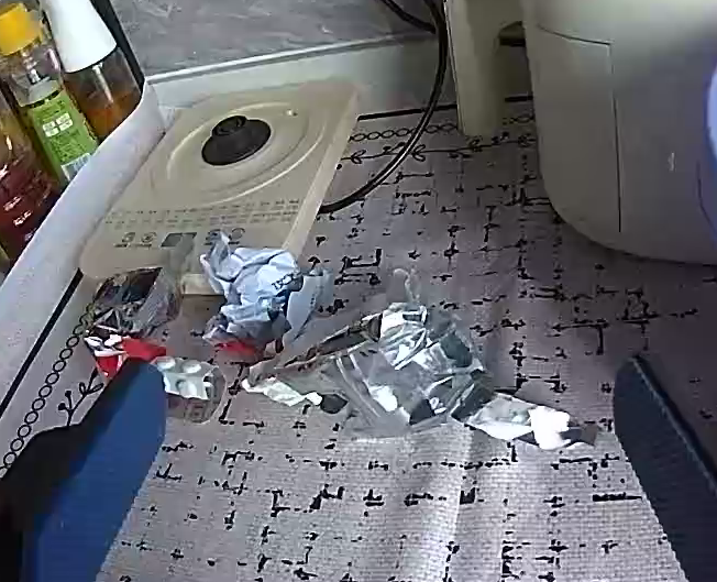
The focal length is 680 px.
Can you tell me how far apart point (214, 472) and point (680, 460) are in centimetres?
27.9

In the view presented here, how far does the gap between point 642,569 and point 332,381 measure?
0.154 metres

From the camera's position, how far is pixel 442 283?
15.00 inches

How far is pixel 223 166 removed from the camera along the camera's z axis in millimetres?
483

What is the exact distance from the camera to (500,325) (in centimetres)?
34.7

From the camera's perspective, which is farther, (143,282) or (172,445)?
(143,282)

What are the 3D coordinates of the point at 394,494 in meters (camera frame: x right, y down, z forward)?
(0.015, 0.093, 0.298)

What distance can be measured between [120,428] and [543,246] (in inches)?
12.36

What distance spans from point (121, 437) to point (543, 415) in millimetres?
215

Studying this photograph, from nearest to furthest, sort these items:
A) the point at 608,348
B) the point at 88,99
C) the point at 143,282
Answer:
the point at 608,348 → the point at 143,282 → the point at 88,99

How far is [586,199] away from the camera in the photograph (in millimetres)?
335

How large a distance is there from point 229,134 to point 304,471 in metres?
0.271

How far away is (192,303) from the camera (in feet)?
1.406

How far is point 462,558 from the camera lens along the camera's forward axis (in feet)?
0.876

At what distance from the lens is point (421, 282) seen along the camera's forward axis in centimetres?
38.7

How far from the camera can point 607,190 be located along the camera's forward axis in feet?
1.044

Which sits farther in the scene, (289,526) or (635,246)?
(635,246)

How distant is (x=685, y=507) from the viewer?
0.085 m

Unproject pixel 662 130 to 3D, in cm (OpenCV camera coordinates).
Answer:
(13.6, -6.8, 27.4)

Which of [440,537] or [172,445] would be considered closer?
[440,537]

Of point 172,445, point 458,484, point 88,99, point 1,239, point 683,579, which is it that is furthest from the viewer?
point 88,99

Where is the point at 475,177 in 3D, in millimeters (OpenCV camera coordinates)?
(78, -74, 439)

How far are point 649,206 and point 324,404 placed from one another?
18.9cm
